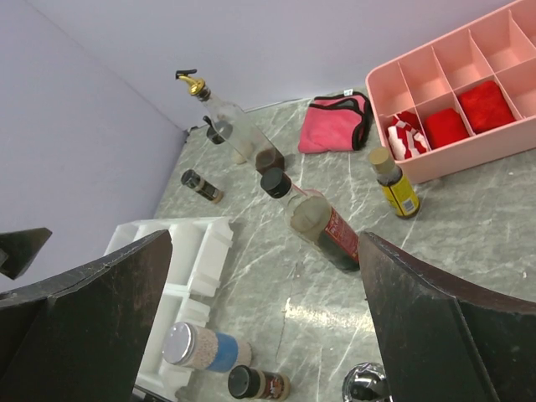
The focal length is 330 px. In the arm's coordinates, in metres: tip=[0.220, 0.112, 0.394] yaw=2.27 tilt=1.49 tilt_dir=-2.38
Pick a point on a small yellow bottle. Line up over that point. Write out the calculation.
Small yellow bottle: pixel (399, 193)
Where the gripper would land: (438, 358)
Gap right in the image ≈ 0.013 m, after correcting for the viewing angle (in raw pixels, the point is left of the landing spot)
Gap up in the image ≈ 0.208 m
Image right, in the arm's axes = (cos(yaw), sin(yaw)) = (cos(2.27), sin(2.27)) = (-0.644, 0.765)
Image up, in the arm's axes = (-sin(yaw), cos(yaw)) = (-0.765, -0.644)
Move = gap right * image right + gap up * image up = 0.013 * (-0.644, 0.765) + 0.208 * (-0.765, -0.644) = (-0.167, -0.124) m
New position = tip + move = (0.220, 0.112) + (-0.167, -0.124) = (0.053, -0.012) m
Distance to move = sqrt((-0.167)^2 + (-0.124)^2) = 0.208 m
Already lined up (within 0.02 m)? 0.208 >= 0.02, so no
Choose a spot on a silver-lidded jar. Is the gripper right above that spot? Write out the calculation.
Silver-lidded jar: pixel (365, 381)
Where the gripper would land: (438, 358)
Gap right in the image ≈ -0.058 m
Gap up in the image ≈ -0.033 m
Image right, in the arm's axes = (cos(yaw), sin(yaw)) = (cos(2.27), sin(2.27)) = (-0.644, 0.765)
Image up, in the arm's axes = (-sin(yaw), cos(yaw)) = (-0.765, -0.644)
Move = gap right * image right + gap up * image up = -0.058 * (-0.644, 0.765) + (-0.033) * (-0.765, -0.644) = (0.063, -0.023) m
New position = tip + move = (0.220, 0.112) + (0.063, -0.023) = (0.283, 0.089) m
Distance to move = sqrt(0.063^2 + (-0.023)^2) = 0.067 m
Lined up (within 0.02 m)? 0.067 >= 0.02, so no
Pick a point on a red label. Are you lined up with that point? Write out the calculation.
Red label: pixel (339, 230)
Where the gripper would land: (438, 358)
Gap right in the image ≈ -0.068 m
Gap up in the image ≈ 0.150 m
Image right, in the arm's axes = (cos(yaw), sin(yaw)) = (cos(2.27), sin(2.27)) = (-0.644, 0.765)
Image up, in the arm's axes = (-sin(yaw), cos(yaw)) = (-0.765, -0.644)
Move = gap right * image right + gap up * image up = -0.068 * (-0.644, 0.765) + 0.150 * (-0.765, -0.644) = (-0.071, -0.149) m
New position = tip + move = (0.220, 0.112) + (-0.071, -0.149) = (0.149, -0.037) m
Distance to move = sqrt((-0.071)^2 + (-0.149)^2) = 0.165 m
Lined up (within 0.02 m)? 0.165 >= 0.02, so no
